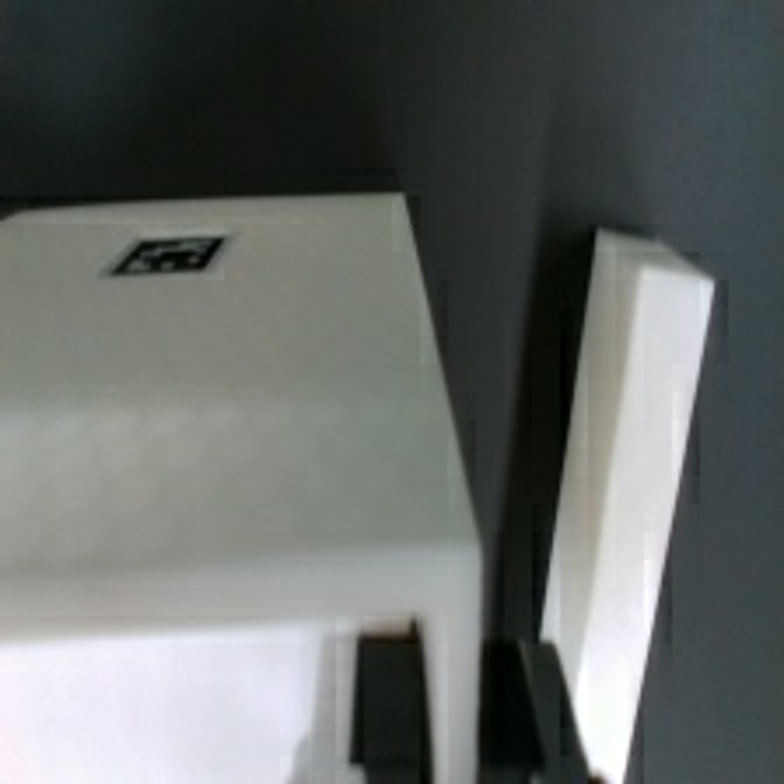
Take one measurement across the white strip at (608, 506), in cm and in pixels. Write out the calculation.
Actual size ≈ 3.6 cm
Edge pixels: (560, 499), (671, 517)
Size in pixels = √((671 - 560)² + (517 - 499)²) = 112 px
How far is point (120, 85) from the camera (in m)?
0.16
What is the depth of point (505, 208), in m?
0.17
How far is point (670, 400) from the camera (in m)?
0.15
